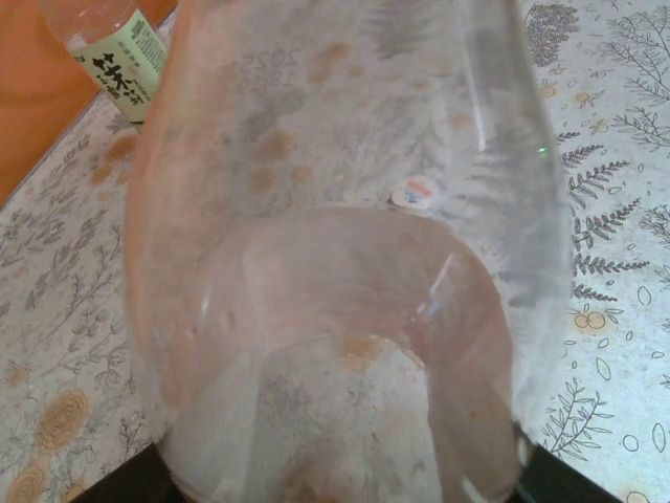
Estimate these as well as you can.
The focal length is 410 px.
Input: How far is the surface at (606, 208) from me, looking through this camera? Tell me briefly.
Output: The camera depth at the surface at (606, 208) is 23.4 centimeters.
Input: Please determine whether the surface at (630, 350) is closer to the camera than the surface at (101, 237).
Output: Yes.
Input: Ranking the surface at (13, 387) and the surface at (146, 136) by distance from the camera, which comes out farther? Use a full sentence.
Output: Of the surface at (13, 387) and the surface at (146, 136), the one with the larger depth is the surface at (146, 136).
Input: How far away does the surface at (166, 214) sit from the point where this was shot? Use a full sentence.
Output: In camera coordinates, the surface at (166, 214) has a depth of 33.8 centimeters.
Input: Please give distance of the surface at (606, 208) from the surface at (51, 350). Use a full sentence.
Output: The distance of the surface at (606, 208) from the surface at (51, 350) is about 39.0 centimeters.
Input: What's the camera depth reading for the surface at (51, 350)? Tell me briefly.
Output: The surface at (51, 350) sits 30.4 centimeters from the camera.
